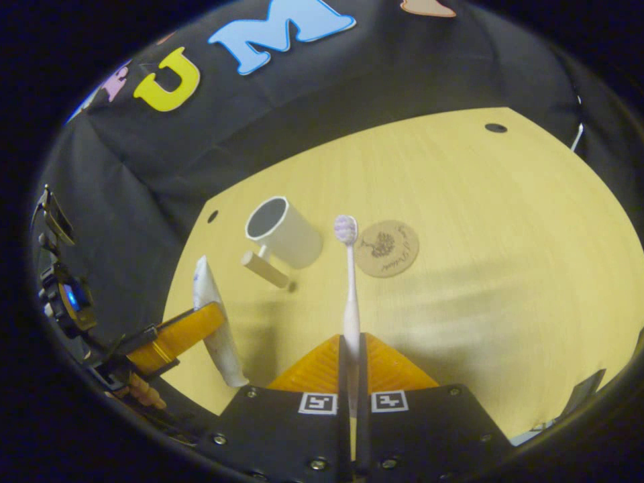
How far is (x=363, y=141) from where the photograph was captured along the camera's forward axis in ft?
1.767

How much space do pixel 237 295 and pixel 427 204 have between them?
0.407 meters

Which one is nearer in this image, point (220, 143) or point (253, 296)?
point (253, 296)

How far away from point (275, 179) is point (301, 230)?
395 millimetres

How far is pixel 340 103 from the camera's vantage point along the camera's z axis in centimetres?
49.9

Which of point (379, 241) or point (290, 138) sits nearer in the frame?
point (379, 241)

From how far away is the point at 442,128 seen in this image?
430 mm

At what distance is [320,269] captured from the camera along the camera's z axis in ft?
1.119

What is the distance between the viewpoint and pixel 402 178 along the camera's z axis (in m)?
0.381

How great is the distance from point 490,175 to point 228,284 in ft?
1.935

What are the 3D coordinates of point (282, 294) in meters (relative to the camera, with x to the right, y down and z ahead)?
(-0.067, 0.100, 0.346)

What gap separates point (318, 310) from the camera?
0.973ft

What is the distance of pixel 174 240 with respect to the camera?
0.953 m

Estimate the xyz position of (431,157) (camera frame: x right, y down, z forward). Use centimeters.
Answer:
(22.4, -20.7, 38.3)

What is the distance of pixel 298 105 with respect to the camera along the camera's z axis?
0.523 meters

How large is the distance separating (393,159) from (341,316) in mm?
381

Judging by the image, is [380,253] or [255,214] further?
[255,214]

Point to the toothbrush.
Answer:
[349,295]
